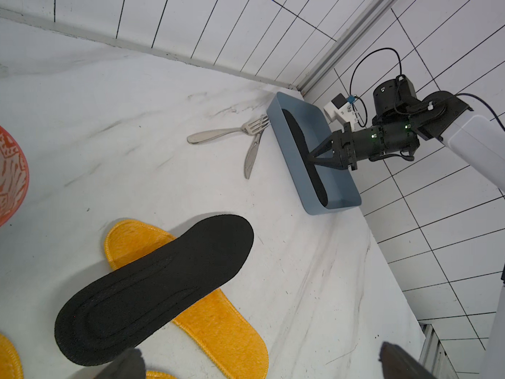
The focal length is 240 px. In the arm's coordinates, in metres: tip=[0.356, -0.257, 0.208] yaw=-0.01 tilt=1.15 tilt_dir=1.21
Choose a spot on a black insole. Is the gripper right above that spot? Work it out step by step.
Black insole: at (107, 318)
Where the gripper would land: (127, 371)
Offset right in the image ~ -0.030 m
Offset up in the image ~ 0.037 m
Image right, in the arm's axes = (cos(yaw), sin(yaw)) = (cos(-0.01), sin(-0.01)) = (1.000, -0.010)
Image up, in the arm's axes = (-sin(yaw), cos(yaw)) = (0.010, 1.000)
Move = offset right * image right + offset up * image up = -0.030 * (1.000, -0.010) + 0.037 * (0.010, 1.000) = (-0.030, 0.037) m
New position = tip + move = (0.356, -0.257) + (-0.030, 0.037) = (0.326, -0.220) m
Distance to move = sqrt((-0.030)**2 + 0.037**2) = 0.048 m
Lined up (within 0.02 m)? 0.048 >= 0.02, so no
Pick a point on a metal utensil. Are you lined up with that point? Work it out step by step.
Metal utensil: at (252, 127)
Where the gripper would land: (127, 371)
Offset right in the image ~ 0.125 m
Offset up in the image ~ 0.393 m
Image right, in the arm's axes = (cos(yaw), sin(yaw)) = (cos(-0.01), sin(-0.01)) = (1.000, -0.010)
Image up, in the arm's axes = (-sin(yaw), cos(yaw)) = (0.010, 1.000)
Move = offset right * image right + offset up * image up = 0.125 * (1.000, -0.010) + 0.393 * (0.010, 1.000) = (0.129, 0.392) m
New position = tip + move = (0.356, -0.257) + (0.129, 0.392) = (0.485, 0.135) m
Distance to move = sqrt(0.129**2 + 0.392**2) = 0.413 m
Lined up (within 0.02 m)? 0.413 >= 0.02, so no
